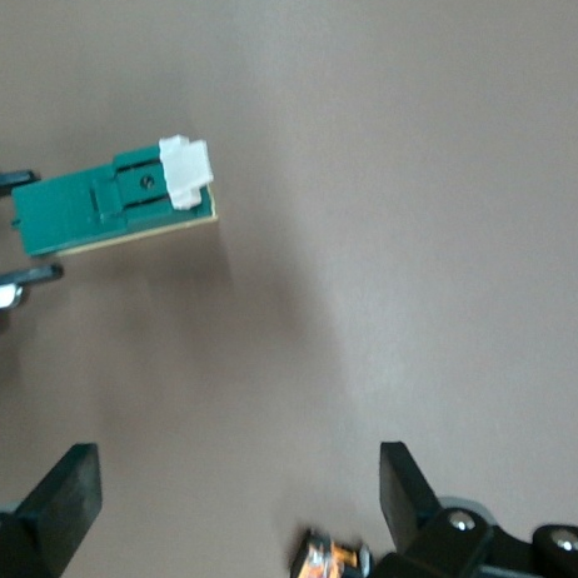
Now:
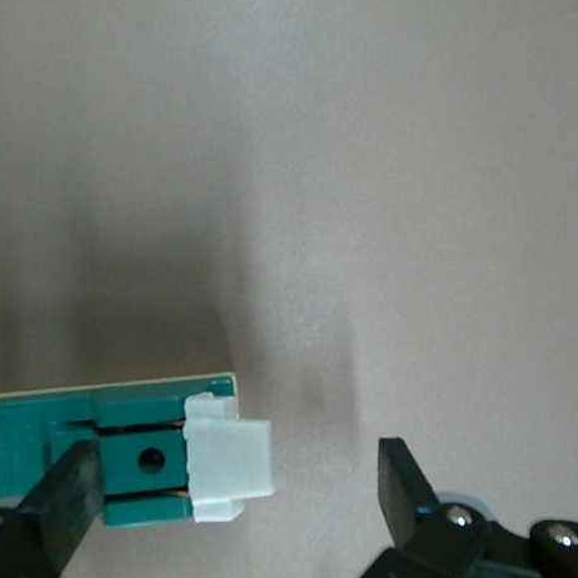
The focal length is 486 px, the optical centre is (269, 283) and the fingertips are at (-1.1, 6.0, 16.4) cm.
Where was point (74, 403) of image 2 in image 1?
[104, 169]
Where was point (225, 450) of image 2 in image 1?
[183, 161]
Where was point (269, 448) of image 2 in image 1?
[206, 154]
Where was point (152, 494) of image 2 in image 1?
[149, 201]
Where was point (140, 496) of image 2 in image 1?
[143, 203]
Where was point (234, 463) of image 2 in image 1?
[188, 167]
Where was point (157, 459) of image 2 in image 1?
[150, 181]
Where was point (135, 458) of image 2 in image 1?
[138, 182]
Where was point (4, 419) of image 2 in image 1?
[67, 183]
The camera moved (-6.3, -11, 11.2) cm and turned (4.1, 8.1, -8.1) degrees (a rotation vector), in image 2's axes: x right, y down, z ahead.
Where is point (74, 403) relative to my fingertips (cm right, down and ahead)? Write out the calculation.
Same point in image 1: (104, 169)
Lens distortion: small
Without the rotation = (104, 169) rotated by (-4.1, -8.1, 8.1) degrees = (43, 172)
Shift in y = 172 - 403 = -231 px
Pixels from centre = 172 - 283 = -111 px
Depth = (focal length * move down - pixels from centre * move ahead) / shift = (486 * (-11) - (-111) * 11.2) / (-231) = (-5346 - (-1243.2)) / (-231) = -4102.8 / (-231) = 17.8 cm
Right of the camera = (x - centre x) * depth / focal length = (74 - 269) * 17.8 / 486 = -7.1 cm
Down from the camera = (y - centre y) * depth / focal length = (403 - 283) * 17.8 / 486 = 4.4 cm
From the fingertips = (right, down, depth) - fingertips = (-7.1, 4.4, 17.8) - (-1.1, 6.0, 16.4) = (-6.0, -1.6, 1.4) cm
Between the fingers? no
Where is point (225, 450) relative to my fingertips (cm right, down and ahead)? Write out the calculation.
Same point in image 1: (183, 161)
Lens distortion: small
Without the rotation = (183, 161) rotated by (-4.1, -8.1, 8.1) degrees = (128, 178)
Shift in y = 178 - 450 = -272 px
Pixels from centre = 178 - 283 = -105 px
Depth = (focal length * move down - pixels from centre * move ahead) / shift = (486 * (-11) - (-105) * 11.2) / (-272) = (-5346 - (-1176)) / (-272) = -4170 / (-272) = 15.3 cm
Right of the camera = (x - centre x) * depth / focal length = (225 - 269) * 15.3 / 486 = -1.4 cm
Down from the camera = (y - centre y) * depth / focal length = (450 - 283) * 15.3 / 486 = 5.3 cm
From the fingertips = (right, down, depth) - fingertips = (-1.4, 5.3, 15.3) - (-1.1, 6.0, 16.4) = (-0.3, -0.7, -1.1) cm
Between the fingers? yes
